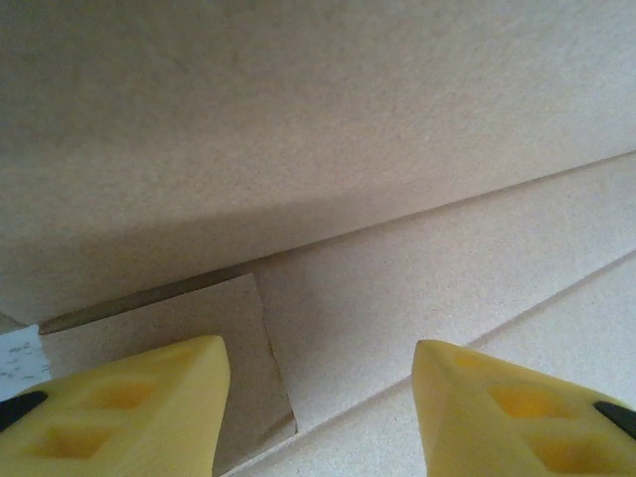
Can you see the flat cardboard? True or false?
True
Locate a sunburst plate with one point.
Not visible
